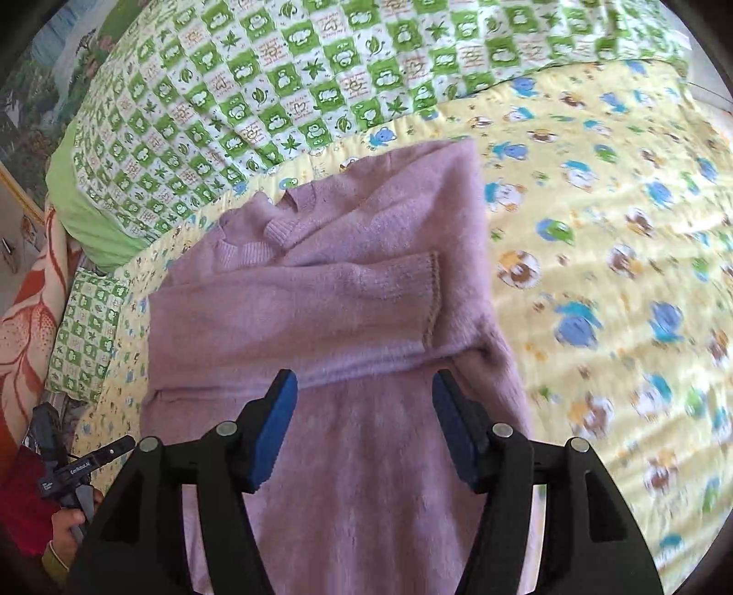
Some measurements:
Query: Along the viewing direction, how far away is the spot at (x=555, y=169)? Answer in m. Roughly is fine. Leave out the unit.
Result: 0.18
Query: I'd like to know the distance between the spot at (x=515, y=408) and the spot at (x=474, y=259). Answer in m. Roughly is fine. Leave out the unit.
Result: 0.10
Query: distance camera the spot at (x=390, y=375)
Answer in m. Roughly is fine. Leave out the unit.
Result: 0.19
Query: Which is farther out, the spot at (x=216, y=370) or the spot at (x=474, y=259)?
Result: spot at (x=216, y=370)
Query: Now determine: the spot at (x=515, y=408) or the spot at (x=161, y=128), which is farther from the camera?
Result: spot at (x=161, y=128)
